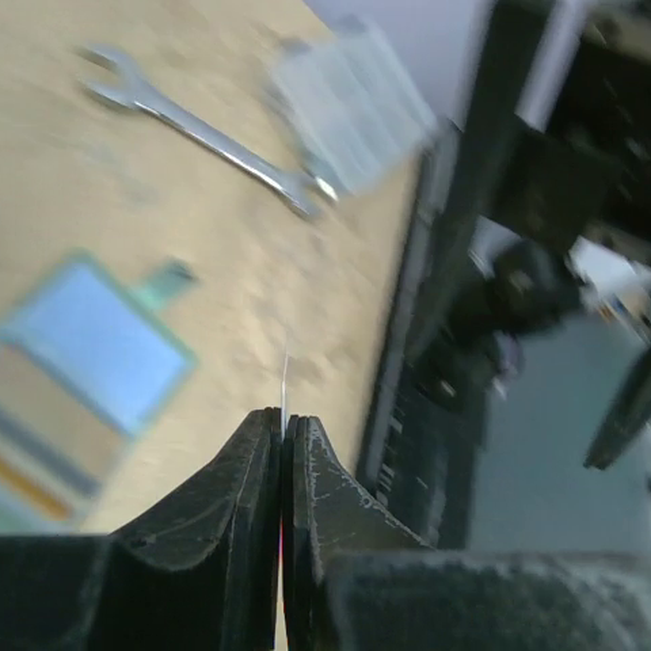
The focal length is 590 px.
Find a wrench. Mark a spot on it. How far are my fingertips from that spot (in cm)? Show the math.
Where the fingertips would meet: pixel (286, 425), depth ~ 14.8 cm
Wrench: pixel (133, 95), depth ~ 42.5 cm
Forward = object depth - fingertip depth = 42.5 - 14.8 = 27.7 cm
Right of the fingertips ~ -12.6 cm
Down from the fingertips ~ -19.4 cm
Straight-line distance = sqrt(forward**2 + right**2 + down**2) = sqrt(27.7**2 + (-12.6)**2 + (-19.4)**2) = 36.1 cm
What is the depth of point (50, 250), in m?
0.356
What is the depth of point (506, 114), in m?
0.183
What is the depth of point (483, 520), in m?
0.560
